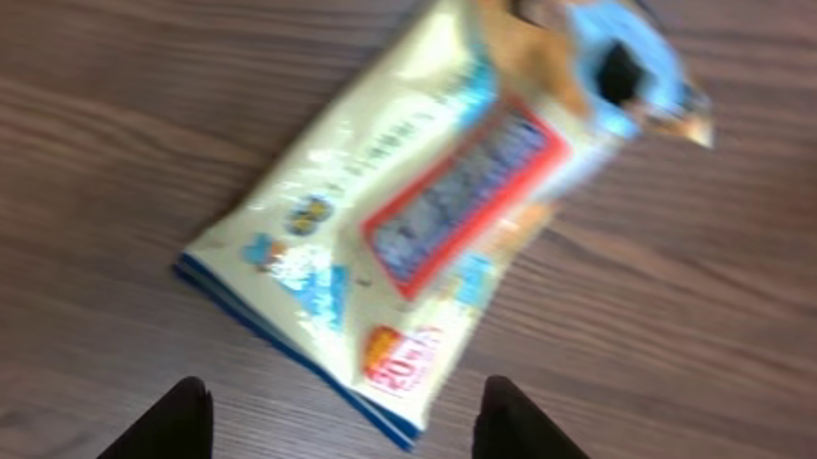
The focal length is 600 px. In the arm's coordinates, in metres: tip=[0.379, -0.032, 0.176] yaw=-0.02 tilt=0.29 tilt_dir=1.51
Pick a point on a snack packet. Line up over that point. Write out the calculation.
Snack packet: pixel (357, 259)
Going straight down, the gripper lands at: (326, 216)
Error right in the image ≈ 0.012 m
Error up in the image ≈ -0.017 m
Image right, in the arm's axes = (cos(yaw), sin(yaw)) = (cos(-0.02), sin(-0.02)) = (1.000, -0.020)
Image up, in the arm's axes = (-sin(yaw), cos(yaw)) = (0.020, 1.000)
Move = error right × image right + error up × image up = 0.012 × (1.000, -0.020) + (-0.017) × (0.020, 1.000) = (0.012, -0.017) m
Goal = tip + move = (0.379, -0.032) + (0.012, -0.017) = (0.391, -0.049) m
Distance to move = √(0.012² + (-0.017)²) = 0.021 m
Lined up before the move (within 0.02 m)? 0.021 ≥ 0.02, so no
